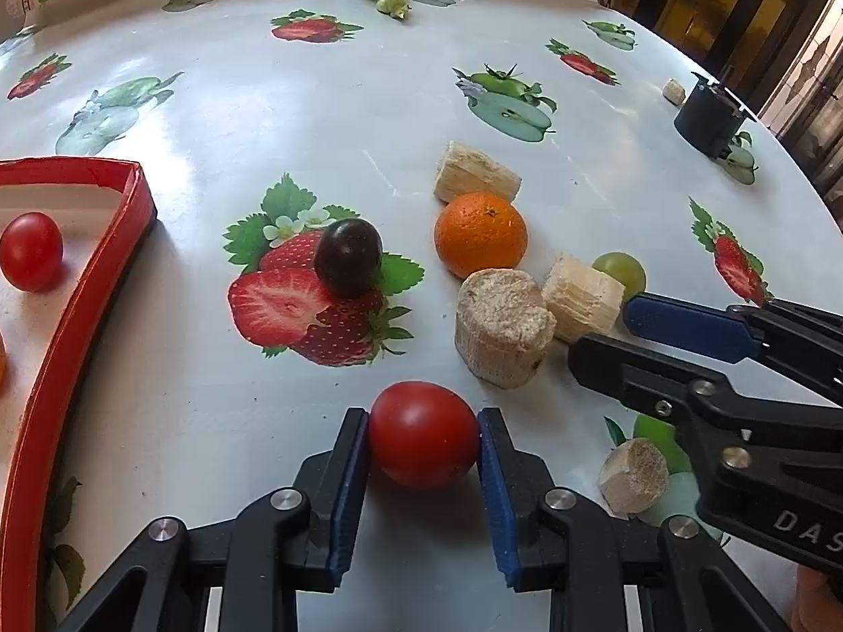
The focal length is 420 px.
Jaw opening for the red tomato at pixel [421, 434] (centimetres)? Just about 3.0 centimetres.
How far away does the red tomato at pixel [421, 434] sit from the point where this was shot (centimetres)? 10.2 centimetres.
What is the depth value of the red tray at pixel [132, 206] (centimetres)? About 12.3 centimetres.
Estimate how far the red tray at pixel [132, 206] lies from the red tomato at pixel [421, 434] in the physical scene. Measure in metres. I get 0.129 metres.
